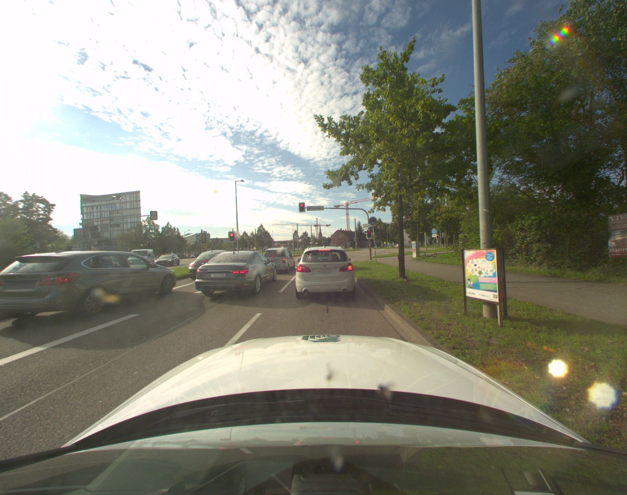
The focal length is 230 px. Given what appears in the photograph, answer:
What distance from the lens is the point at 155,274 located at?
7589 millimetres

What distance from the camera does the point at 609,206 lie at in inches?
277

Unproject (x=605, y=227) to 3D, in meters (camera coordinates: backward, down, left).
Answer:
(-6.77, -0.52, -8.29)

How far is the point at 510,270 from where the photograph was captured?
944 centimetres

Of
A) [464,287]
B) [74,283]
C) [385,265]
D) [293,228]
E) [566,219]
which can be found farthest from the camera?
[293,228]

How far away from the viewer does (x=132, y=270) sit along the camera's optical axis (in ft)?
22.5

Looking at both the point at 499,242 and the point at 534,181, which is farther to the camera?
the point at 499,242

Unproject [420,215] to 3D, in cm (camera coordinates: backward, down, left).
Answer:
(-2992, -385, -1306)

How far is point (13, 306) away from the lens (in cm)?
487

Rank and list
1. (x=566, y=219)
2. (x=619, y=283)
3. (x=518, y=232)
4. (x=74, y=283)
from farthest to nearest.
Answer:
(x=518, y=232) > (x=566, y=219) > (x=619, y=283) > (x=74, y=283)

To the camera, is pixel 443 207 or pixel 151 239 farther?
pixel 151 239

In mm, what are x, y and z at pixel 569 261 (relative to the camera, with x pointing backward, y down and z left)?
(-7599, 496, -8160)

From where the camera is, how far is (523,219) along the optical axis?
31.2ft

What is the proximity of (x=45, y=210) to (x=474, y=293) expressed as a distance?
7710cm

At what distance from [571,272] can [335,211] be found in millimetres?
18419

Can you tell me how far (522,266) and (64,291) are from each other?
14.4 meters

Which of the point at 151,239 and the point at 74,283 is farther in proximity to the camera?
the point at 151,239

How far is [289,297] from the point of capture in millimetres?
6637

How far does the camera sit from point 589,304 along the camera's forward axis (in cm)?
463

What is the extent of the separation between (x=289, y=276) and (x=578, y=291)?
34.4ft

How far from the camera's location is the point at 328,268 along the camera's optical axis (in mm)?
6696

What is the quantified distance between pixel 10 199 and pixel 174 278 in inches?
2886

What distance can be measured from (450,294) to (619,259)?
4.82 meters
